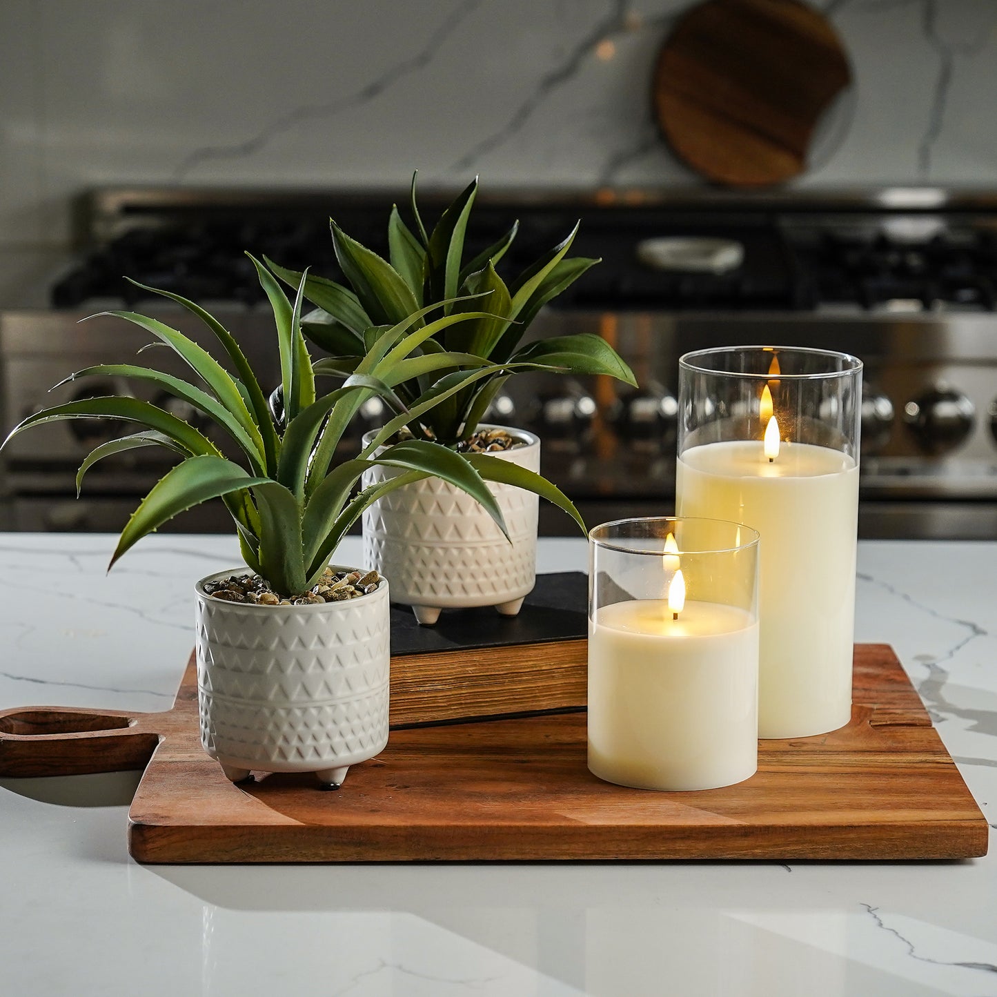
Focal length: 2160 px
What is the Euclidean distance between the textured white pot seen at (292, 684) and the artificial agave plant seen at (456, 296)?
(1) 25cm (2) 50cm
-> 1
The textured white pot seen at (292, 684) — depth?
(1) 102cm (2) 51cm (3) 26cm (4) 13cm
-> 1
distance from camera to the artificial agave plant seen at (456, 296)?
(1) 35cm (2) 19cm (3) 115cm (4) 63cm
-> 3
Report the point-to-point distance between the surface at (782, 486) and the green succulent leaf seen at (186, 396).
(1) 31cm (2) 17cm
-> 1
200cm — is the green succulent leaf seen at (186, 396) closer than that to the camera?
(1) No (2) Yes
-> 2
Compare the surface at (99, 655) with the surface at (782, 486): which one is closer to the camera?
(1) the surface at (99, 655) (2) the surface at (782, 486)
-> 2
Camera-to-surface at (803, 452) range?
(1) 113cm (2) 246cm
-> 1
